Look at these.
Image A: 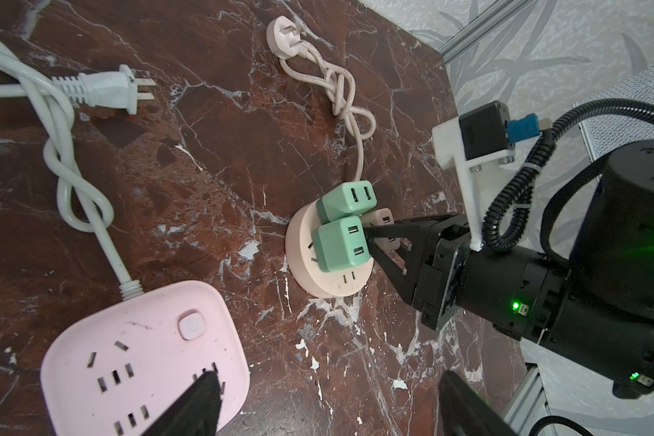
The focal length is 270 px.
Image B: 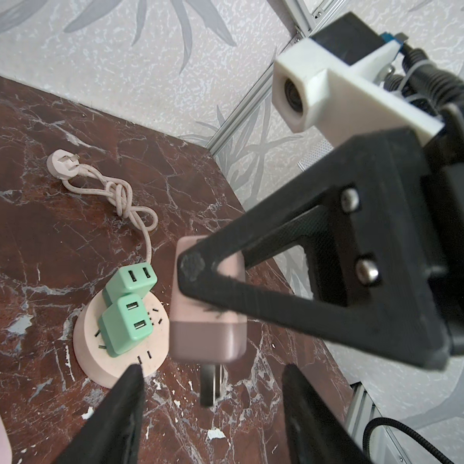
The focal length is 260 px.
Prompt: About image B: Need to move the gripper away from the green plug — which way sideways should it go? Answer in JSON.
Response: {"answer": "right"}

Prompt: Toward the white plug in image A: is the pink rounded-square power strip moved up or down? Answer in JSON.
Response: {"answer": "up"}

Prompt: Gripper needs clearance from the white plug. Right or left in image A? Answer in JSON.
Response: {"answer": "right"}

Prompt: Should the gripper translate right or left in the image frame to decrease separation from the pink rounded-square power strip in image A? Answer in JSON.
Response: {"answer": "left"}

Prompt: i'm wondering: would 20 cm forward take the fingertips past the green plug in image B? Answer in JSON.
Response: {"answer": true}

